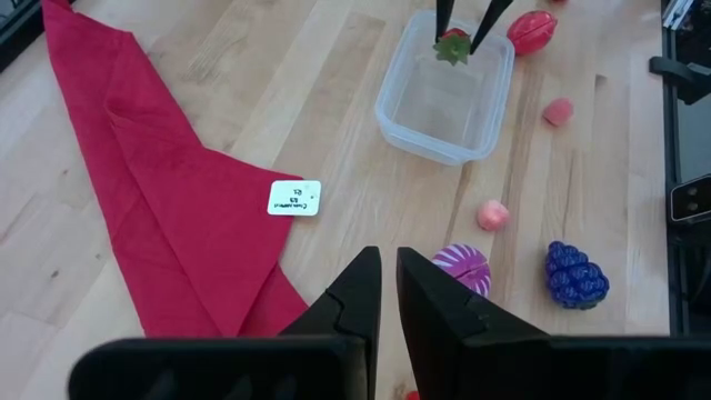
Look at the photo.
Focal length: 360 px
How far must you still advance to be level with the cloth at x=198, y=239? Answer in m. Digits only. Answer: 0.190
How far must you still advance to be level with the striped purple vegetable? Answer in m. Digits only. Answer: 0.173
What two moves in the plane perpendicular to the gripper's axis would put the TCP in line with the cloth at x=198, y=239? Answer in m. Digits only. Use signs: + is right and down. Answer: (-0.153, 0.083)
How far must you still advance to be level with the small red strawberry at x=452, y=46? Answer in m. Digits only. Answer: 0.295
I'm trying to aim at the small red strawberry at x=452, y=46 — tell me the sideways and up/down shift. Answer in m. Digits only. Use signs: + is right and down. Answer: (0.083, -0.081)
